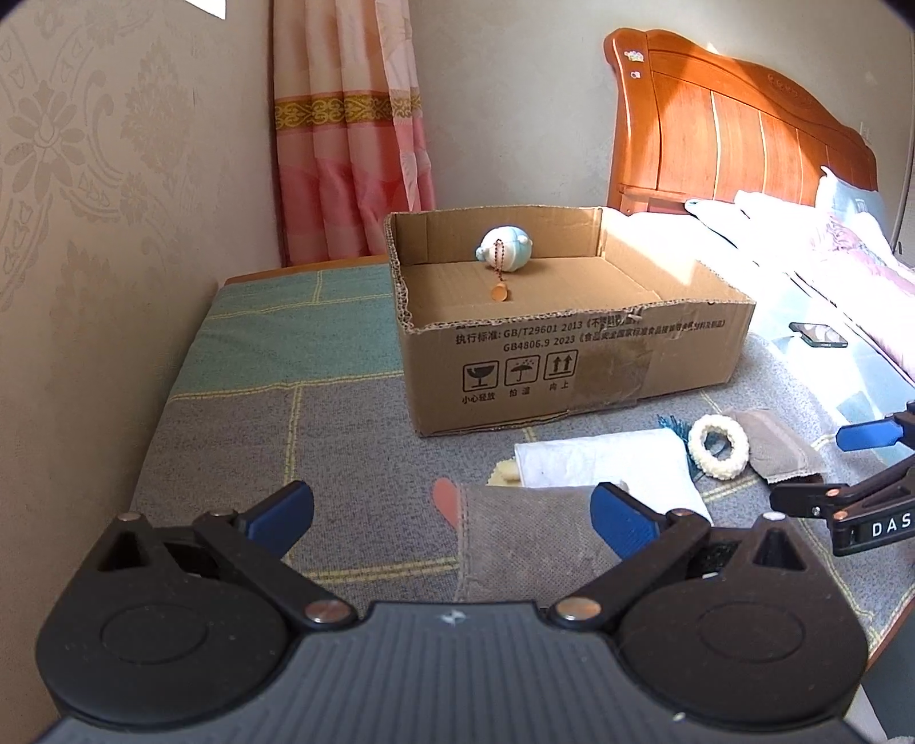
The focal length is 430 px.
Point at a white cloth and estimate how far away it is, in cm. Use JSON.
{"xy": [649, 460], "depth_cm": 20.9}
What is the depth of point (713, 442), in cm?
24.6
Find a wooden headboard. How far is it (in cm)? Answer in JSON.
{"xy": [707, 125], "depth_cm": 98.7}
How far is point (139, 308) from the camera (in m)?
0.267
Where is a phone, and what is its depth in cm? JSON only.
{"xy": [818, 334], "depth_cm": 58.9}
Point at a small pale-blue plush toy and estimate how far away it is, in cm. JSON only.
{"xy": [506, 257], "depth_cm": 39.4}
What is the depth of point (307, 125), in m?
0.670
